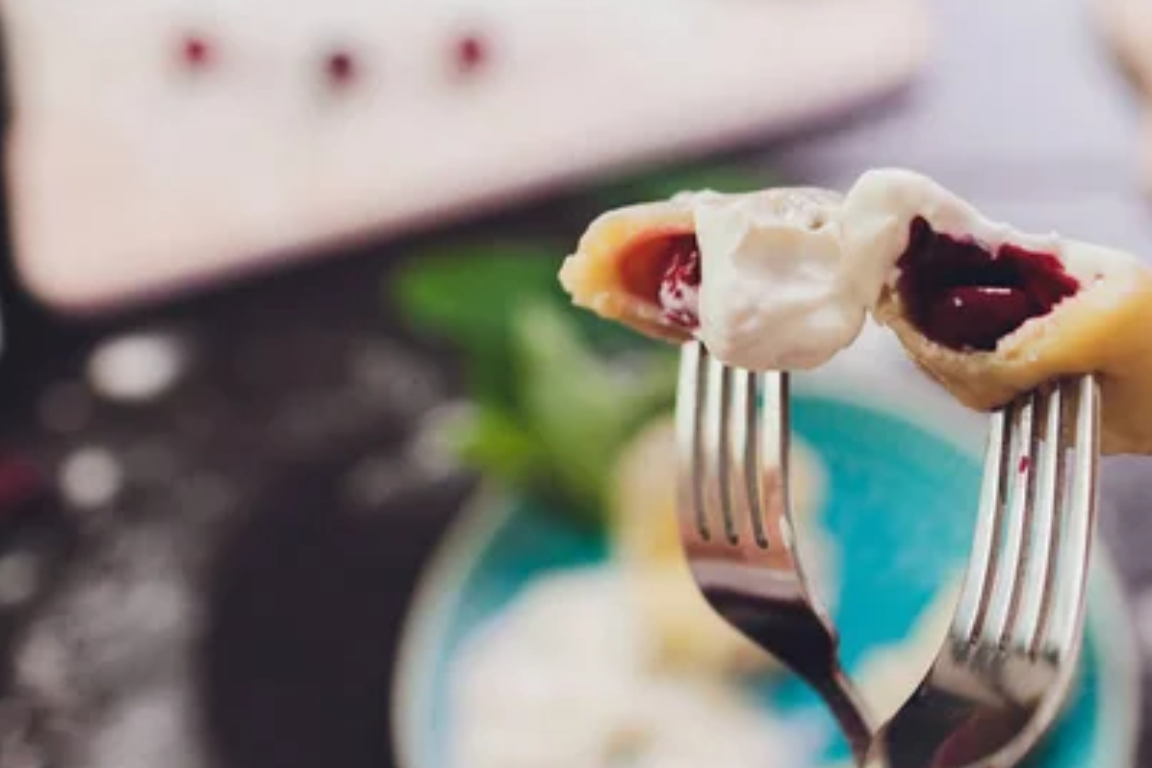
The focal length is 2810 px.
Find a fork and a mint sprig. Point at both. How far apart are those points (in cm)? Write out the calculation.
Fork: at (752, 524), depth ≈ 42.8 cm
Mint sprig: at (535, 373), depth ≈ 52.8 cm
Offset in the image plane ≈ 4.6 cm
Depth offset = 52.8 − 42.8 = 10.0 cm
Distance = √(offset in the image plane² + depth offset²) = √(4.6² + 10.0²) = 11.0 cm
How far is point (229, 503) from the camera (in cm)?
55.1
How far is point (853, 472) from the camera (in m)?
0.506
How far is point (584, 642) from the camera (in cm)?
49.2
